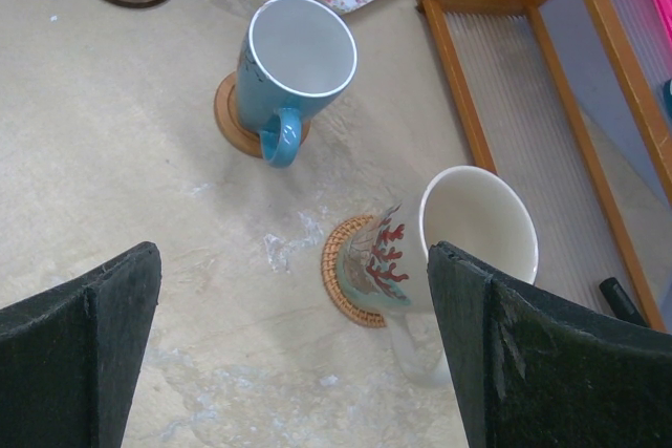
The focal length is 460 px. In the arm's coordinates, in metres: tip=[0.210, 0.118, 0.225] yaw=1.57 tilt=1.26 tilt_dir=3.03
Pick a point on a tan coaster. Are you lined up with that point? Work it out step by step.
Tan coaster: at (369, 319)
Spot straight below the gripper: (201, 315)
Offset right in the picture ~ 0.143 m
Offset up in the picture ~ 0.002 m
Picture right, in the arm's axes = (cos(yaw), sin(yaw)) = (cos(1.57), sin(1.57)) = (0.001, 1.000)
Picture up, in the arm's axes = (-sin(yaw), cos(yaw)) = (-1.000, 0.001)
Move = offset right * picture right + offset up * picture up = 0.143 * (0.001, 1.000) + 0.002 * (-1.000, 0.001) = (-0.002, 0.143) m
Target = tip + move = (0.210, 0.118) + (-0.002, 0.143) = (0.208, 0.261) m
Distance to move = sqrt((-0.002)**2 + 0.143**2) = 0.143 m
Lined up (within 0.02 m)? 0.143 >= 0.02, so no
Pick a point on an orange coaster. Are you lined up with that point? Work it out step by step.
Orange coaster: at (239, 135)
Spot straight below the gripper: (201, 315)
Offset right in the picture ~ 0.020 m
Offset up in the picture ~ 0.153 m
Picture right, in the arm's axes = (cos(yaw), sin(yaw)) = (cos(1.57), sin(1.57)) = (0.001, 1.000)
Picture up, in the arm's axes = (-sin(yaw), cos(yaw)) = (-1.000, 0.001)
Move = offset right * picture right + offset up * picture up = 0.020 * (0.001, 1.000) + 0.153 * (-1.000, 0.001) = (-0.153, 0.020) m
Target = tip + move = (0.210, 0.118) + (-0.153, 0.020) = (0.057, 0.138) m
Distance to move = sqrt((-0.153)**2 + 0.020**2) = 0.154 m
Lined up (within 0.02 m)? 0.154 >= 0.02, so no
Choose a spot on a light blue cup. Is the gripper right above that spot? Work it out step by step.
Light blue cup: at (298, 60)
Spot straight below the gripper: (201, 315)
Offset right in the picture ~ 0.052 m
Offset up in the picture ~ 0.193 m
Picture right, in the arm's axes = (cos(yaw), sin(yaw)) = (cos(1.57), sin(1.57)) = (0.001, 1.000)
Picture up, in the arm's axes = (-sin(yaw), cos(yaw)) = (-1.000, 0.001)
Move = offset right * picture right + offset up * picture up = 0.052 * (0.001, 1.000) + 0.193 * (-1.000, 0.001) = (-0.193, 0.052) m
Target = tip + move = (0.210, 0.118) + (-0.193, 0.052) = (0.017, 0.170) m
Distance to move = sqrt((-0.193)**2 + 0.052**2) = 0.200 m
Lined up (within 0.02 m)? 0.200 >= 0.02, so no
